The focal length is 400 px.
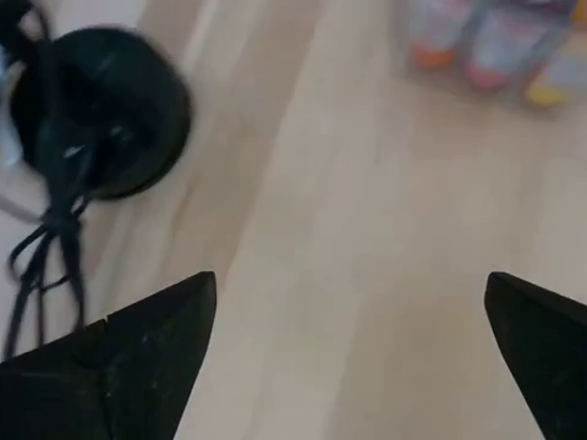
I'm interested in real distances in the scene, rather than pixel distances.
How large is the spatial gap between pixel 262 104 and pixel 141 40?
0.098 meters

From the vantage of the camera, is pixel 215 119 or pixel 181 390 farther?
pixel 215 119

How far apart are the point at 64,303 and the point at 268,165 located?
173 millimetres

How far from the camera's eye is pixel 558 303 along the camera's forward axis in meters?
0.082

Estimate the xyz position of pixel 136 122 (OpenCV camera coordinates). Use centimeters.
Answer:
(-10.8, -6.7, 28.0)

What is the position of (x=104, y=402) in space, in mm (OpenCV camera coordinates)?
(-29, 29, 63)

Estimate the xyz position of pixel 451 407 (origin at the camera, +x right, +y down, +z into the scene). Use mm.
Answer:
(98, 116, 237)

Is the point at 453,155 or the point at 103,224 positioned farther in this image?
the point at 103,224

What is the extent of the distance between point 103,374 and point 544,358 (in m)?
0.085

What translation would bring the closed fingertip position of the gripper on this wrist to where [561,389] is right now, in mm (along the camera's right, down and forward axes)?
(37, 14, -33)

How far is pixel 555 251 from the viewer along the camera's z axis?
9.62 inches

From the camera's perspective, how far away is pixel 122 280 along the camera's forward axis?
0.286 metres

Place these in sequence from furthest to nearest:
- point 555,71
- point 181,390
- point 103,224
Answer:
point 103,224, point 555,71, point 181,390

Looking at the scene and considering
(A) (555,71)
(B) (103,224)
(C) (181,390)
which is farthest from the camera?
(B) (103,224)

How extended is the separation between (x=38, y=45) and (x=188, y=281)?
0.253 metres

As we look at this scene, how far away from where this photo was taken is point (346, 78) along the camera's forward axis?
29.0 centimetres

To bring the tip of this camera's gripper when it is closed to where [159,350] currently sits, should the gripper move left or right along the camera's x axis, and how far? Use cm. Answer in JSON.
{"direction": "left", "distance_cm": 4.3}

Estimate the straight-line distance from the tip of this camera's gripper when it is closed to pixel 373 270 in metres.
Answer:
0.157

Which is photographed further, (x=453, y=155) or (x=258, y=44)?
(x=258, y=44)

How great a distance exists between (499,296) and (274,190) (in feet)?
0.657

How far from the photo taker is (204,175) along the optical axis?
0.959 ft

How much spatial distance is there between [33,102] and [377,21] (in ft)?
0.829

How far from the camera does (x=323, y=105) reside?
0.948 feet

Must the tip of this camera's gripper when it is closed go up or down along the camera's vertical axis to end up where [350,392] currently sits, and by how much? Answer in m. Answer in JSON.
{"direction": "down", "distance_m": 0.090}

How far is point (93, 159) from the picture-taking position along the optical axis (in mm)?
274

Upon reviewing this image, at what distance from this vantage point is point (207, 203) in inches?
11.33

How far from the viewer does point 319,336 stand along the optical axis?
25.8 centimetres
